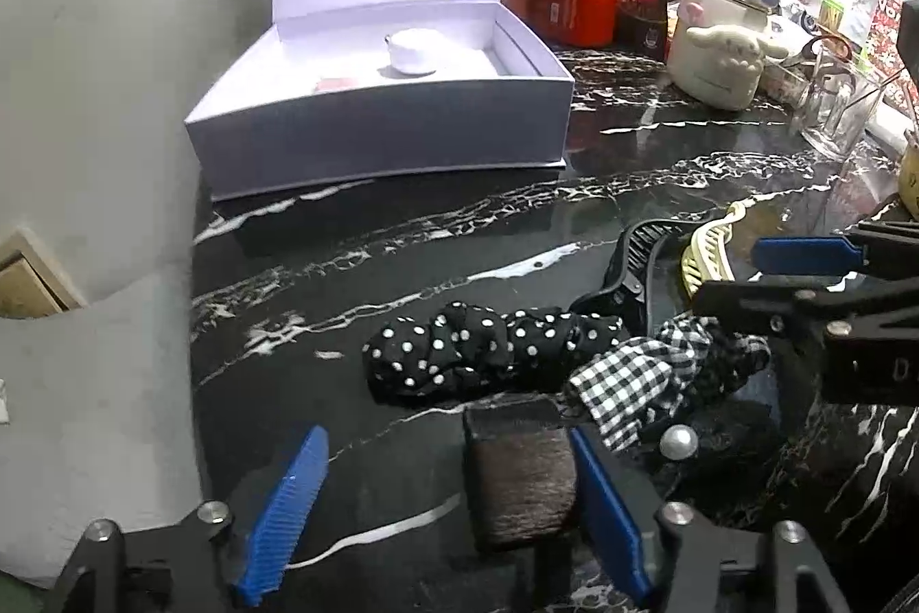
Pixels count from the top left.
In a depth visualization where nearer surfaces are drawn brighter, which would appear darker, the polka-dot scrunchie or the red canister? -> The red canister.
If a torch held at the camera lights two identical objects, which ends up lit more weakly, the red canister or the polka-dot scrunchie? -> The red canister.
